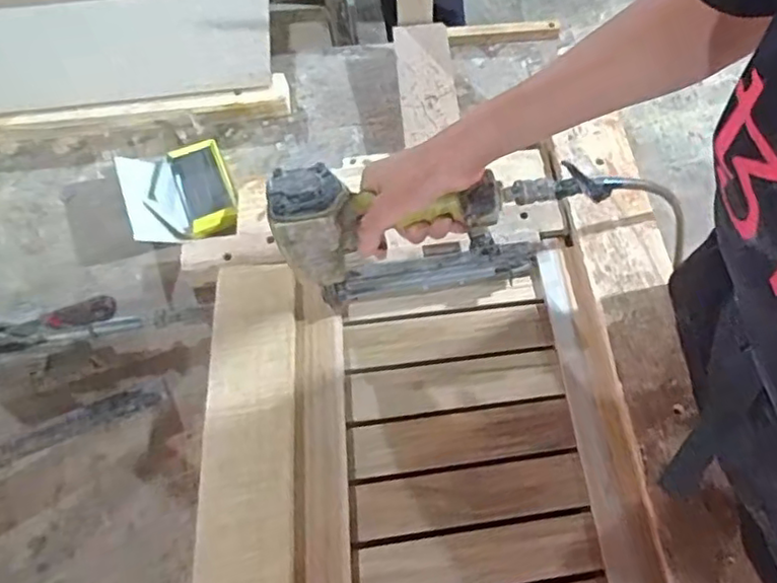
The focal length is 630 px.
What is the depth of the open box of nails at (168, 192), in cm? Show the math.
Endpoints: (124, 204), (233, 184)
True size ≈ 13.0 cm
Size in pixels = sqrt((233 - 124)^2 + (204 - 184)^2) = 111 px
Depth = focal length * true size / size in pixels = 630 * 13.0 / 111 = 73.8 cm
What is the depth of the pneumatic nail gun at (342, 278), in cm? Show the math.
Endpoints: (270, 175), (581, 193)
True size ≈ 29.2 cm
Size in pixels = sqrt((581 - 270)^2 + (193 - 175)^2) = 312 px
Depth = focal length * true size / size in pixels = 630 * 29.2 / 312 = 59.0 cm
